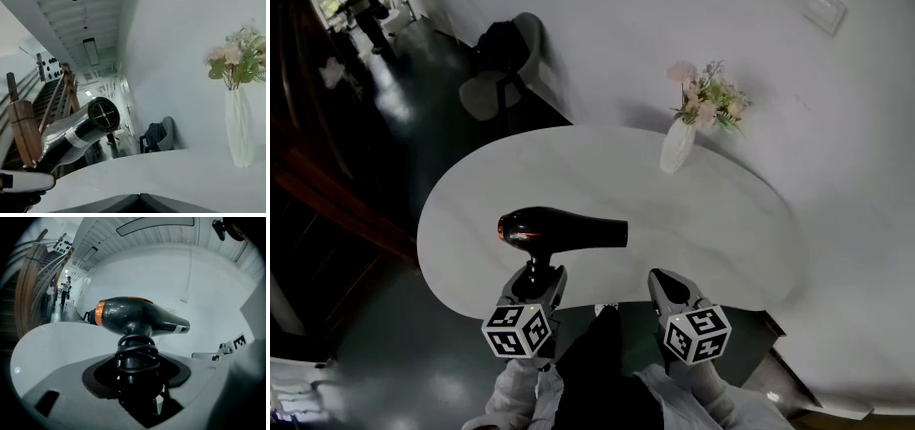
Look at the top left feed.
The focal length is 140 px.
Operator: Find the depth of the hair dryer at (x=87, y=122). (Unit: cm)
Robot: 16.4
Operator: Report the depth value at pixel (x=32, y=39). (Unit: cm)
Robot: 467.4
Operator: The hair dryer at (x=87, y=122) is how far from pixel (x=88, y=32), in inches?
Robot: 111.5
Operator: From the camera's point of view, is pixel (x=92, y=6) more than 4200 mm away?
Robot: no
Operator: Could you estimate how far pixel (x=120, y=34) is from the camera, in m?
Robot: 2.580
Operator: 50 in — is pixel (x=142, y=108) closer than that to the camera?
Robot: no
